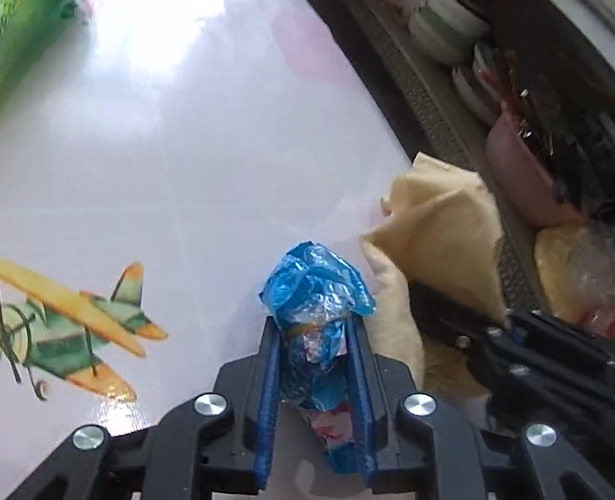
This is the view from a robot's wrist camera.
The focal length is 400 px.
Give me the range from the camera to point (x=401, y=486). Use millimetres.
67 millimetres
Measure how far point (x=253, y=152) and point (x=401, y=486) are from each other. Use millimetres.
164 millimetres
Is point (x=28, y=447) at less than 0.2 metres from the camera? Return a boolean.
True
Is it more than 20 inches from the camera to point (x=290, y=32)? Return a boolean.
False
